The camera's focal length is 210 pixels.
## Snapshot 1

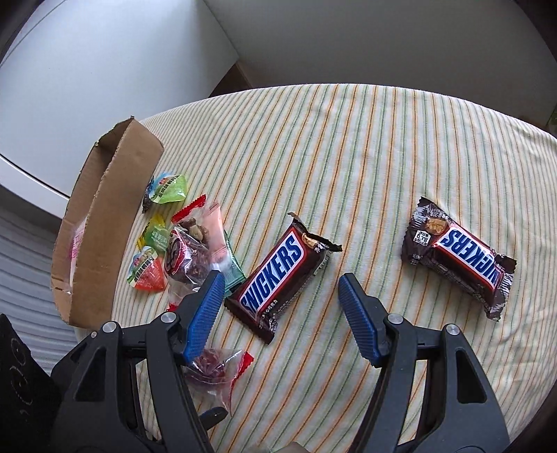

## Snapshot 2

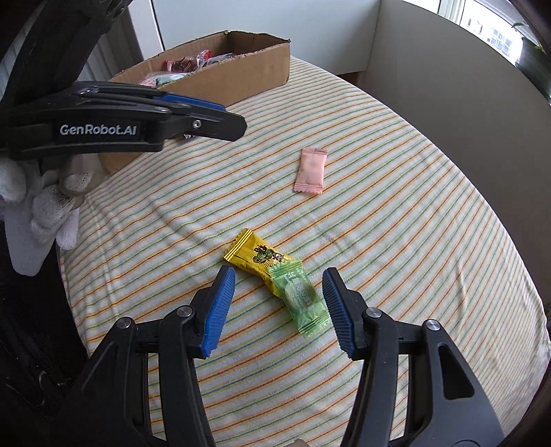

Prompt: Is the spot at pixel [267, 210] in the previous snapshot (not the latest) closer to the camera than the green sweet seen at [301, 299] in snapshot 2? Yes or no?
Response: No.

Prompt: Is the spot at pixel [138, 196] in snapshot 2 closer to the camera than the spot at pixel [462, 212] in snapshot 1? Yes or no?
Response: No.

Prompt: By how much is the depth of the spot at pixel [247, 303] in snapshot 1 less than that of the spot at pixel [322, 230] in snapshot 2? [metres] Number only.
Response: 0.029

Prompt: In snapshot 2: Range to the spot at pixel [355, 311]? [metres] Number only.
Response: 0.079

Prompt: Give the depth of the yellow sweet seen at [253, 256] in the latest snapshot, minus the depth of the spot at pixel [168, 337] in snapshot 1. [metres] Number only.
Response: 0.070

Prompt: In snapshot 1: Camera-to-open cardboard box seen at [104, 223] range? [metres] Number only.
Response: 0.170

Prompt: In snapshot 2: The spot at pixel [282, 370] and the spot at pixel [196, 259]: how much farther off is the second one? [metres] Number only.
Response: 0.034

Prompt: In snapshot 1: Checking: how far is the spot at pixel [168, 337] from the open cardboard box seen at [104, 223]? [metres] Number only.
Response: 0.185

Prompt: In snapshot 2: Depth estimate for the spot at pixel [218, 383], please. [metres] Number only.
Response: 0.097

